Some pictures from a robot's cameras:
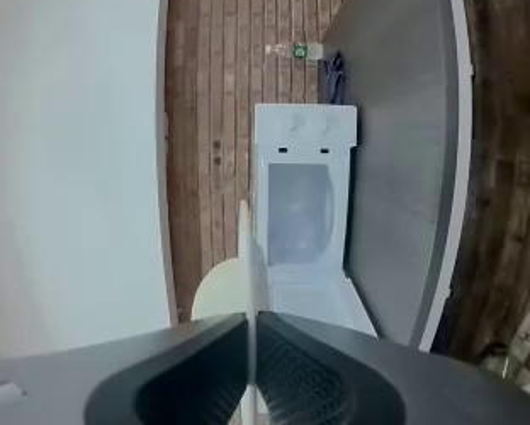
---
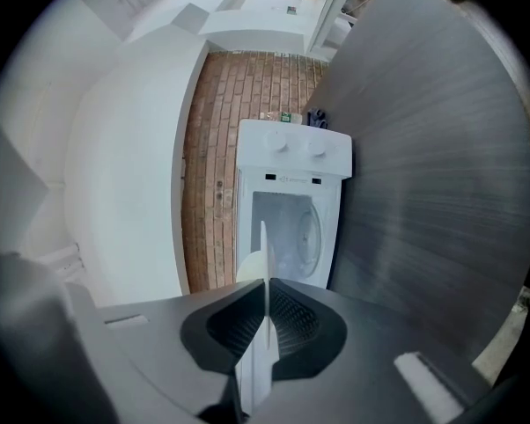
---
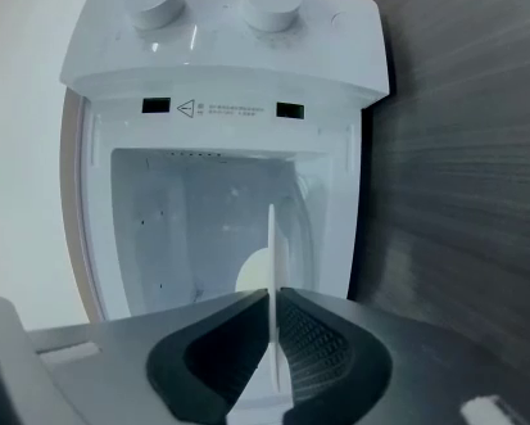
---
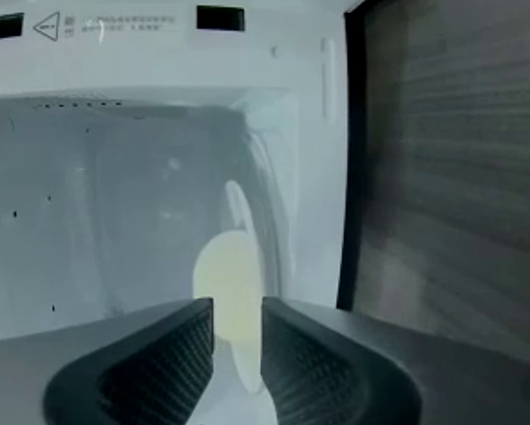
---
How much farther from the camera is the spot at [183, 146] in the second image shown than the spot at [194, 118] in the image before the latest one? 21.6 in.
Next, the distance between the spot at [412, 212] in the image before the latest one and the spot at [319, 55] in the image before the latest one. 5.1 in.
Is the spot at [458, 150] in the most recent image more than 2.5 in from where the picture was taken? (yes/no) Yes.
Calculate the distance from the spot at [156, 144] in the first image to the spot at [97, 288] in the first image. 31.8 in.
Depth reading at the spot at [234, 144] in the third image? 5.7 in.
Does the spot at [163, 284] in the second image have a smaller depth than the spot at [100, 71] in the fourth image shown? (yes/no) No.
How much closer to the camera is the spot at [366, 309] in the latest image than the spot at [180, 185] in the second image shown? 21.8 in.
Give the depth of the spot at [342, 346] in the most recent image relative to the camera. 2.9 in.
